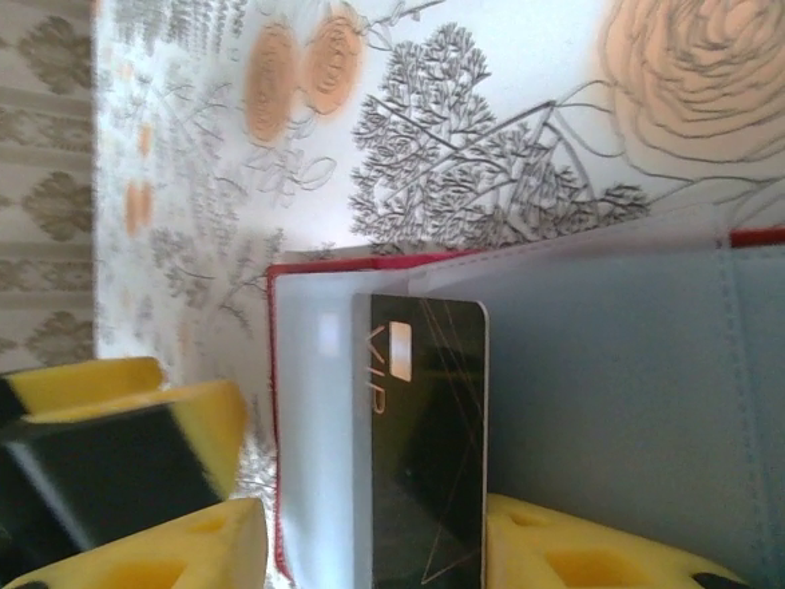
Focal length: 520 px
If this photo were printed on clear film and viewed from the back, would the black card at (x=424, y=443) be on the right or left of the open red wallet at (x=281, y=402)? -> Left.
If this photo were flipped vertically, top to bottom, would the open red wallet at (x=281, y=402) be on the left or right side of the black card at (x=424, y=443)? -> Left.
